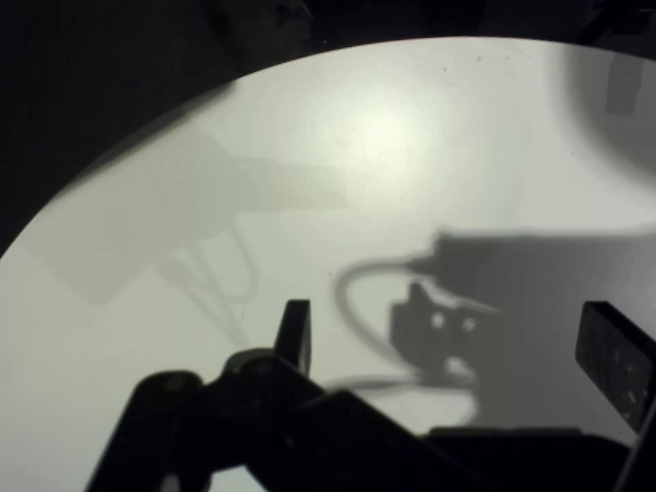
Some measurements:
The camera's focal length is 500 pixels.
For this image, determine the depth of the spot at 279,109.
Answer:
39.5 centimetres
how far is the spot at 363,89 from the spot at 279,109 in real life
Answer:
6.8 centimetres
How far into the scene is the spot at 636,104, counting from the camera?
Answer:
33.8 centimetres
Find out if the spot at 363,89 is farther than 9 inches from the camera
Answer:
Yes
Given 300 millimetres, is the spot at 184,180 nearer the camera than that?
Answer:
No
